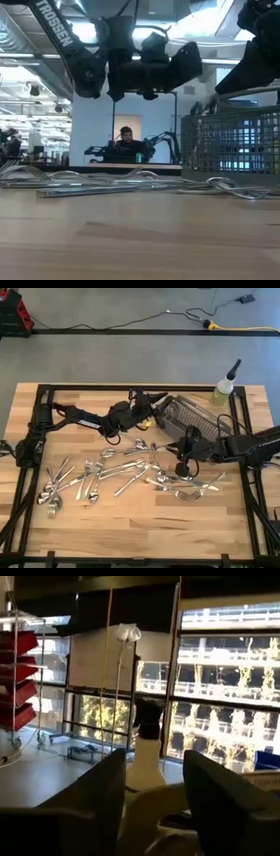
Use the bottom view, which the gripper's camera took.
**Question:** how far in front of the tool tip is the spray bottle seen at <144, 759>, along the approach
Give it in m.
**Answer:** Roughly 0.245 metres.

